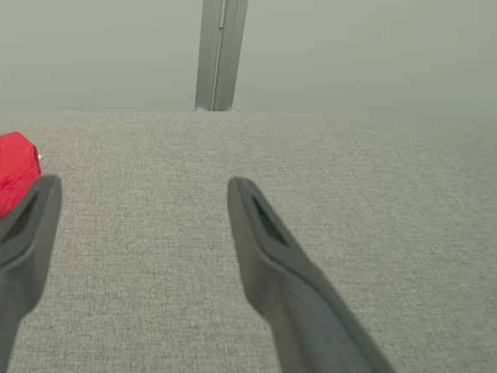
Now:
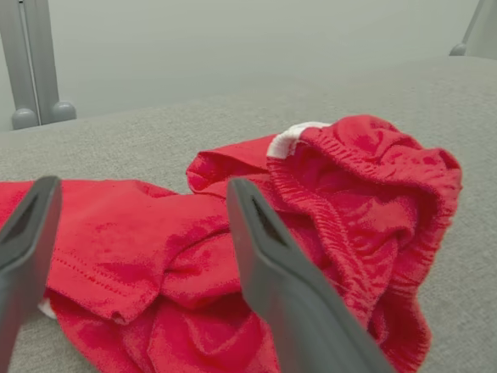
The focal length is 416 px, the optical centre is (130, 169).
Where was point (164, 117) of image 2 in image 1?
[345, 121]
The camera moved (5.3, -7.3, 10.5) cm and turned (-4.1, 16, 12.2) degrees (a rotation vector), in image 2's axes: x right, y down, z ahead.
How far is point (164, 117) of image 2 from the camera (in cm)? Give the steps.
In image 1: (345, 121)
Lens distortion: small
Without the rotation = (345, 121) rotated by (4.1, -16, -12.2) degrees = (200, 67)
Parallax in y = 67 - 117 = -50 px
Pixels from centre = 67 - 169 = -102 px
Depth = (focal length * move down - pixels from centre * move ahead) / parallax = (416 * (-7.3) - (-102) * 10.5) / (-50) = (-3036.8 - (-1071)) / (-50) = -1965.8 / (-50) = 39.3 cm
